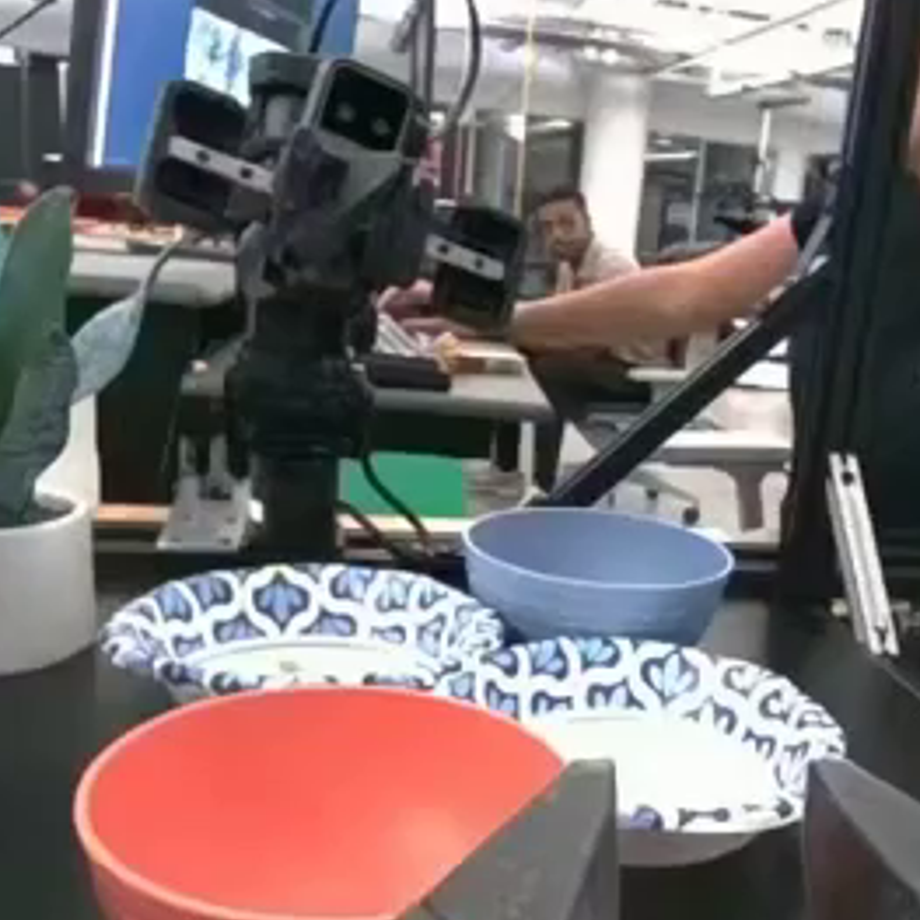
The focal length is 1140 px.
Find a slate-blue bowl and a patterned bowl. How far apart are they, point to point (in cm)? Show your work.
Slate-blue bowl: pixel (596, 592), depth ≈ 56.4 cm
Patterned bowl: pixel (239, 631), depth ≈ 60.2 cm
Difference across the image ≈ 19.1 cm
Depth difference = 60.2 - 56.4 = 3.8 cm
Straight-line distance = √(difference across the image² + depth difference²) = √(19.1² + 3.8²) = 19.5 cm
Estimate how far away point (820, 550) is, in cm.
82.7
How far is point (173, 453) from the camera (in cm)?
106.5
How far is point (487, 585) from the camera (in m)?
0.59
